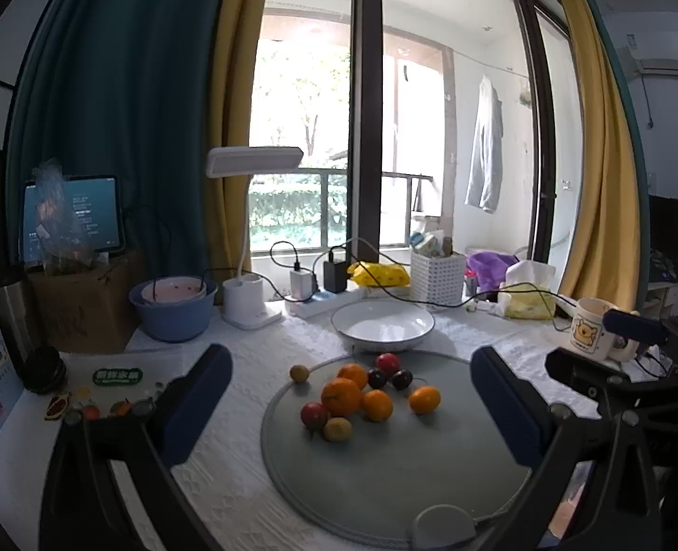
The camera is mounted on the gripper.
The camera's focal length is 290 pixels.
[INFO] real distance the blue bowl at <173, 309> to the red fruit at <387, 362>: 319 mm
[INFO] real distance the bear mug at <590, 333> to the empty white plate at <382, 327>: 373 mm
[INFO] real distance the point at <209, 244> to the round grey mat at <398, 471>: 514 mm
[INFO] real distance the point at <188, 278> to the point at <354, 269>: 388 mm
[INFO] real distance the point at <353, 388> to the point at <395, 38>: 2160 mm
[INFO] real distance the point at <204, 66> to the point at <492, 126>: 1561 mm
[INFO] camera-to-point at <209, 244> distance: 542 mm
